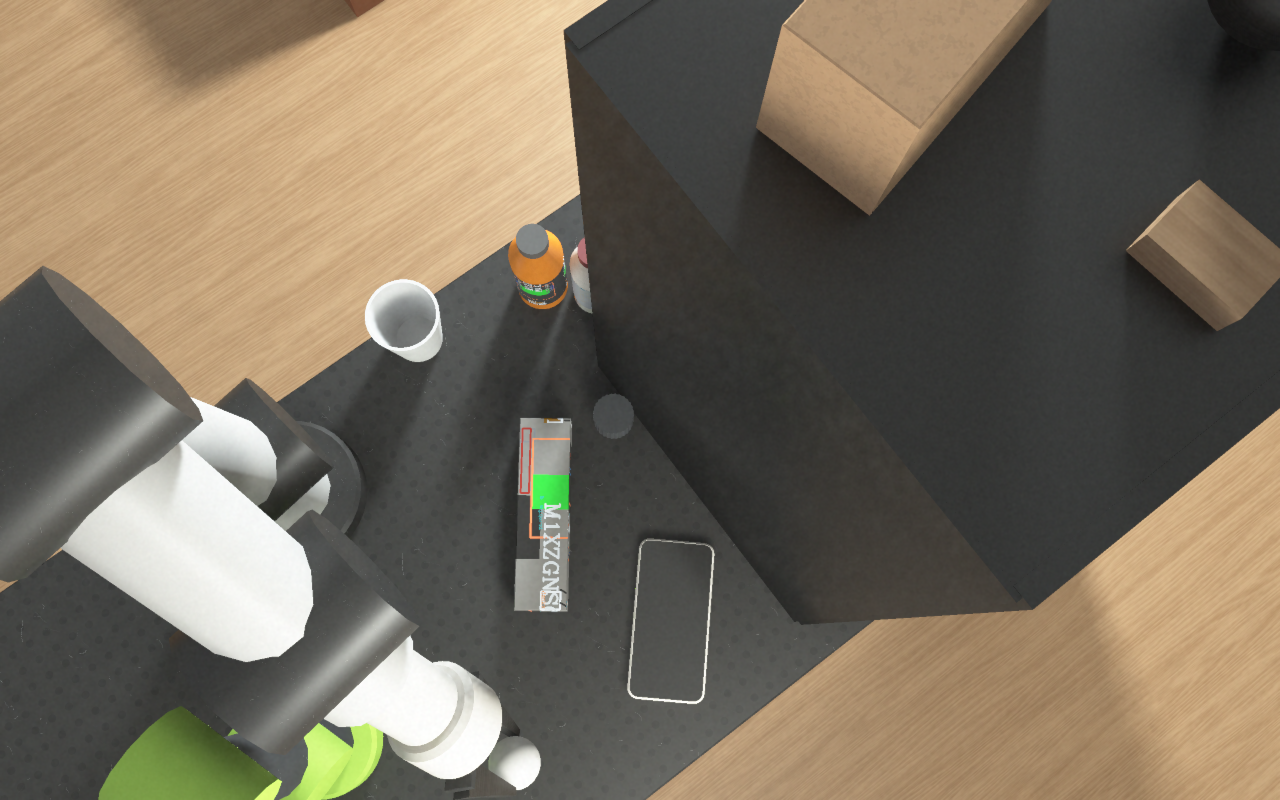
nearest pick (the block at (1209,256), the phone at (671,621)): block
the cup at (405,320) ↔ the phone at (671,621) distance (cm): 40.9
measured distance the ball at (515,761) to the block at (1209,256) (cm): 64.9
the ball at (515,761) vs the cup at (405,320) closest: ball
point (1183,65) depth estimate (cm): 52.8
dist point (960,251) to point (1183,65) (cm): 14.5
